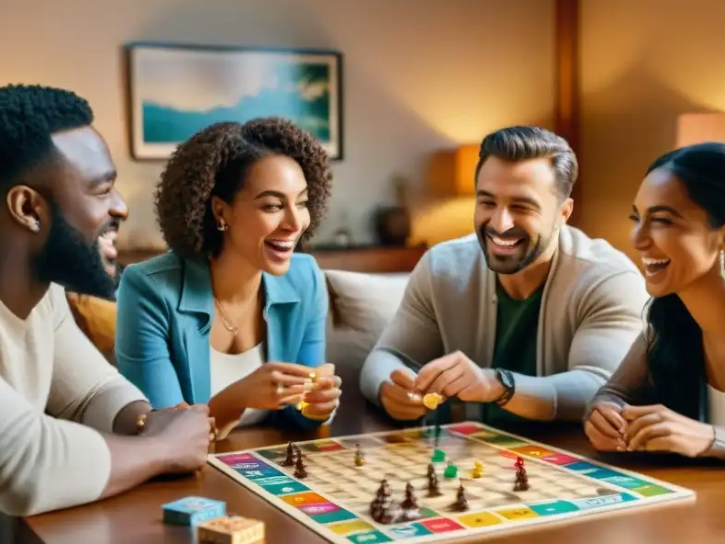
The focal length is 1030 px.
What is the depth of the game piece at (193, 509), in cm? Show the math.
Endpoints: (162, 511), (226, 511)
True size ≈ 9.1 cm
Size in the image = 226 − 162 = 64 px
Distance = focal length × true size / size in the image = 1030 × 9.1 / 64 = 146.5 cm
